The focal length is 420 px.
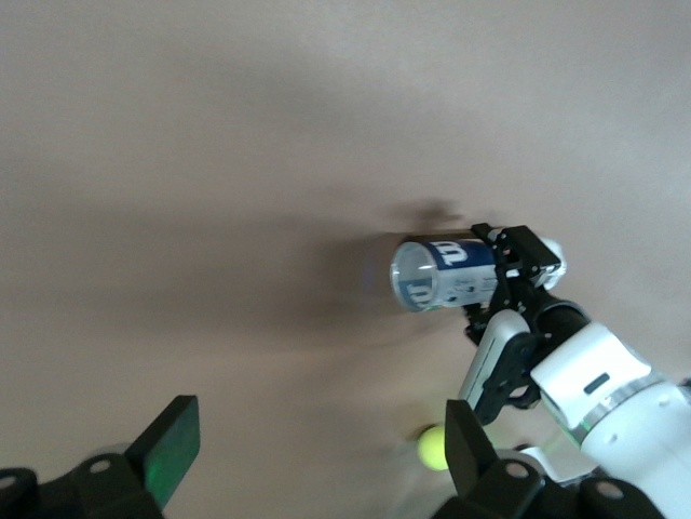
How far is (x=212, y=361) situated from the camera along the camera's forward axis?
43.0 cm

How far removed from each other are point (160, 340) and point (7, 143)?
0.650 feet

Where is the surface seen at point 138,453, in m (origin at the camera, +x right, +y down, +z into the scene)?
(-0.058, 0.052, 0.115)

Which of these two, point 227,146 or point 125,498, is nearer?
point 125,498

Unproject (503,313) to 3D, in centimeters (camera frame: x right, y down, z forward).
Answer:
(12.4, 3.9, 33.5)

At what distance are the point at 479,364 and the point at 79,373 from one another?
0.349m

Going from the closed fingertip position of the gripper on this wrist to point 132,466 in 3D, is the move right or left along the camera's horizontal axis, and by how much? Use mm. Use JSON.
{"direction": "left", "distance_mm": 47}

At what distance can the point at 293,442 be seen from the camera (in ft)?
1.848

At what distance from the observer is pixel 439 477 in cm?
84.3

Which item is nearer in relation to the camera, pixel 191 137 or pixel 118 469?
pixel 118 469

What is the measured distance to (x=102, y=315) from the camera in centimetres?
35.1

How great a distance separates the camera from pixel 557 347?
309mm

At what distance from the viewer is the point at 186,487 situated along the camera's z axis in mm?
515

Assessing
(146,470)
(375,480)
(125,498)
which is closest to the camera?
(125,498)

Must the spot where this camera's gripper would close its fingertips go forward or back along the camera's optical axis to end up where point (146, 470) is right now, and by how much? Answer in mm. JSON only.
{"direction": "back", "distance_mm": 51}

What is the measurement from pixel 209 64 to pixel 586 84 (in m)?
0.401

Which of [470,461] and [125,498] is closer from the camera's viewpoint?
[125,498]

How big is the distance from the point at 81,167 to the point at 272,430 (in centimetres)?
38.1

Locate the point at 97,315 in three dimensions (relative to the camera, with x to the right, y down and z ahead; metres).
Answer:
(-0.212, 0.043, 0.350)

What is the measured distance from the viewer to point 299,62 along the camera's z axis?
0.316 m

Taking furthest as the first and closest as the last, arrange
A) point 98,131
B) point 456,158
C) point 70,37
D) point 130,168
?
point 456,158, point 130,168, point 98,131, point 70,37

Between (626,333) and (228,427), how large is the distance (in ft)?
2.730

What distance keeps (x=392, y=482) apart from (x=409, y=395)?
24.1 cm

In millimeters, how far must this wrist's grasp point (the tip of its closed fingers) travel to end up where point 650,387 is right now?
235

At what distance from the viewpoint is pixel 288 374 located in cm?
49.0

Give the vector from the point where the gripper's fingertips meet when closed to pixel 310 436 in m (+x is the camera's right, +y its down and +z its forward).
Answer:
(-0.043, 0.174, 0.409)

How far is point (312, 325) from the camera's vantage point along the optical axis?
46.7cm
